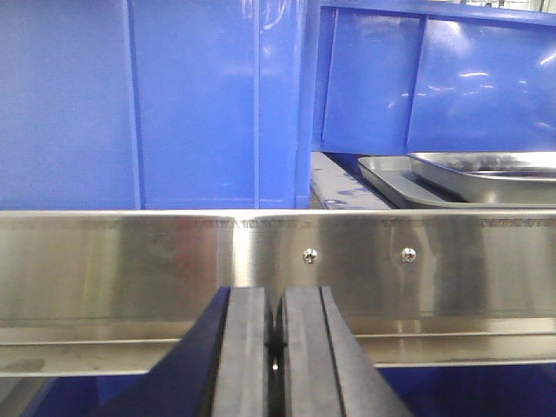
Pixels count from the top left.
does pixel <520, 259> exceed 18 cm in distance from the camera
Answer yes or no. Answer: Yes.
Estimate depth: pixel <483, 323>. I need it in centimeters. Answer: Approx. 26.3 cm.
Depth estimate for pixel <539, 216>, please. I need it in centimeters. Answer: Approx. 25.5 cm.
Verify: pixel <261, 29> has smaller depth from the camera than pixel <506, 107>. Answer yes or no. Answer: Yes.
